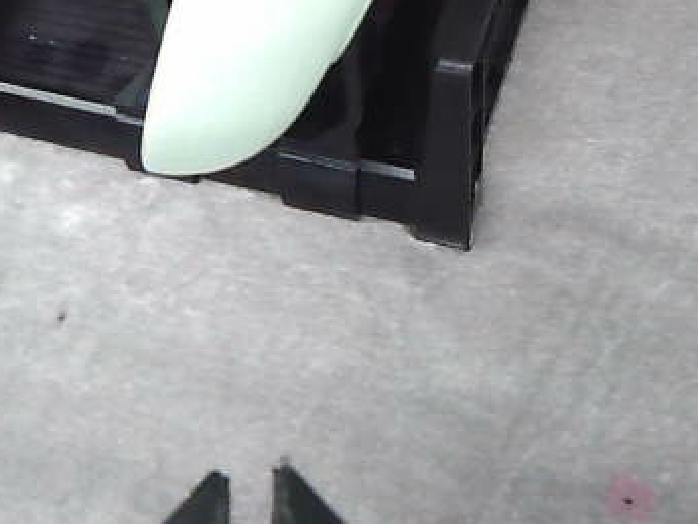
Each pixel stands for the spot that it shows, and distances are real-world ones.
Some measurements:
What distance is there between the spot at pixel (615, 250) and the spot at pixel (232, 84)?
=> 0.133 meters
Which sits closer to the camera, the spot at pixel (696, 370) or the spot at pixel (17, 82), in this frame?
=> the spot at pixel (696, 370)
how far away is the spot at pixel (382, 167) from the camera in this shot
=> 0.246 meters
Camera distance of the spot at pixel (615, 250)?
=> 0.253 meters
Which is nearest the camera out of the spot at pixel (205, 460) and the spot at pixel (102, 171)?
=> the spot at pixel (205, 460)
What is the true 3D distance from the spot at pixel (17, 82) to the spot at pixel (205, 460)?
=> 0.131 meters
